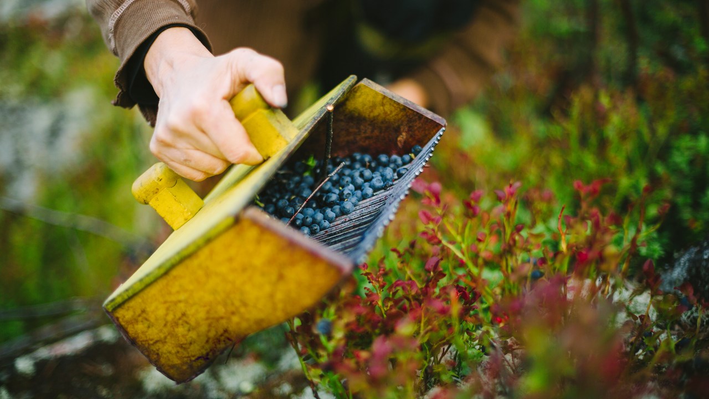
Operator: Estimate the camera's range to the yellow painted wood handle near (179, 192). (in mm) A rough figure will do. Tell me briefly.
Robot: The depth is 375 mm.
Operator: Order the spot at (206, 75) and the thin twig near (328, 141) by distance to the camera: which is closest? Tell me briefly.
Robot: It looks like the spot at (206, 75) is nearer.
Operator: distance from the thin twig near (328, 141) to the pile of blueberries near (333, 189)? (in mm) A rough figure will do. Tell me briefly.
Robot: About 40 mm.
